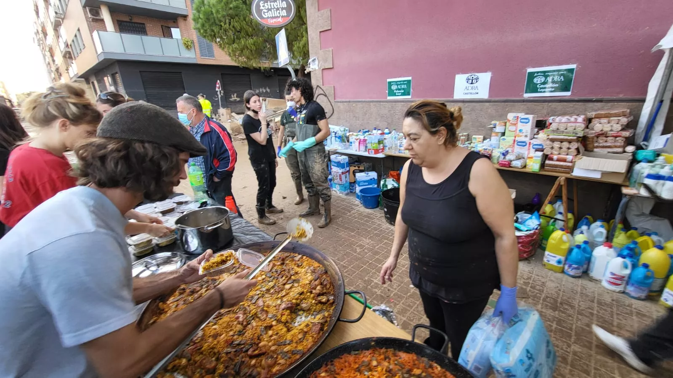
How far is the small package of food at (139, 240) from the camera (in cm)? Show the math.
Opposite edges: (128, 244), (153, 237)
Actual size: about 19.0 cm
Apparent size = sqrt((153 - 128)^2 + (244 - 237)^2) = 26 px
Focal length: about 270 px
Distance from the camera = focal length * actual size / apparent size = 270 * 19.0 / 26 = 197.3 cm
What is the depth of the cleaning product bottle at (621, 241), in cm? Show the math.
Opposite edges: (616, 228), (626, 244)
Actual size: about 20.9 cm
Apparent size = sqrt((626 - 616)^2 + (244 - 228)^2) = 19 px
Distance from the camera = focal length * actual size / apparent size = 270 * 20.9 / 19 = 297.0 cm
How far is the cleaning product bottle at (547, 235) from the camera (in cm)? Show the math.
Opposite edges: (555, 222), (539, 246)
Actual size: about 37.9 cm
Apparent size = sqrt((555 - 539)^2 + (246 - 222)^2) = 29 px
Distance from the camera = focal length * actual size / apparent size = 270 * 37.9 / 29 = 352.9 cm
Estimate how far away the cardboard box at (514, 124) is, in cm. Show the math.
Opposite edges: (516, 112), (512, 136)
Actual size: about 34.2 cm
Apparent size = sqrt((516 - 512)^2 + (136 - 112)^2) = 24 px
Distance from the camera = focal length * actual size / apparent size = 270 * 34.2 / 24 = 384.8 cm
